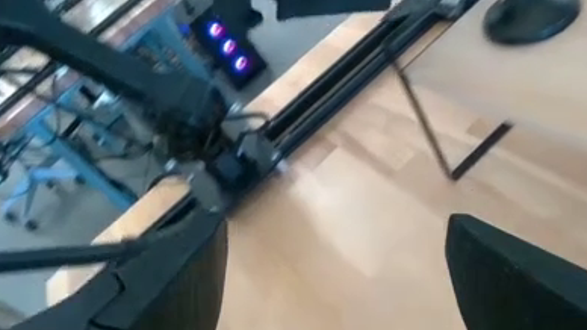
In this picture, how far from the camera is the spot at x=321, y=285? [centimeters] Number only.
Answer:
50.1
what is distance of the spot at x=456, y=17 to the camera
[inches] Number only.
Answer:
25.9
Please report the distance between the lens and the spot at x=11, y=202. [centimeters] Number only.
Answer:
324.6
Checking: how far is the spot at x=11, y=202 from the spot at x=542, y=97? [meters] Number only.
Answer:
3.577
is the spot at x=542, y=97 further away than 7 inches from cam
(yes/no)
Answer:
Yes.
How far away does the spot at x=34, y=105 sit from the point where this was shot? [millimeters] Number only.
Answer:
1690
